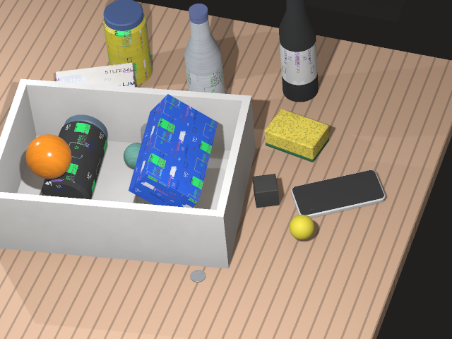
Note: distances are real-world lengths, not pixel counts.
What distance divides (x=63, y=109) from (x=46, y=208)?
0.828 feet

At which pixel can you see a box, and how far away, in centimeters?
(173, 155), 291.3 centimeters

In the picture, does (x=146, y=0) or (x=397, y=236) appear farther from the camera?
(x=146, y=0)

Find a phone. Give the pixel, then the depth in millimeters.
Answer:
[338,193], 3005 millimeters

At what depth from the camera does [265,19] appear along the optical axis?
4413 millimetres

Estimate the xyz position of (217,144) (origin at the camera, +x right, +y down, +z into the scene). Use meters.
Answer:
(-0.014, -0.041, 3.089)

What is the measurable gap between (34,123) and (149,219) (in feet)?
1.175

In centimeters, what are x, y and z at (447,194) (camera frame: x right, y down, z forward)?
(46.7, 5.3, 399.8)

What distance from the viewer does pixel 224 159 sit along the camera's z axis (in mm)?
3080

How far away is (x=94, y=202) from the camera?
2.875 metres

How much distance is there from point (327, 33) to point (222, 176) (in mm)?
1372

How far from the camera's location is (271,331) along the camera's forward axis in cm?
283.4

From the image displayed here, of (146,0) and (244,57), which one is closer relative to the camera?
(244,57)

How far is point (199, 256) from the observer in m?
2.915

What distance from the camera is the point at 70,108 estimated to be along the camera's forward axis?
121.50 inches

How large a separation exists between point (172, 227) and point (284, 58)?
39.7 centimetres

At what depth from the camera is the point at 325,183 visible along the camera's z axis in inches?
118.98

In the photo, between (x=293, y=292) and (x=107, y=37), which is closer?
(x=293, y=292)

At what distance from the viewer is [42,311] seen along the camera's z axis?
9.482ft
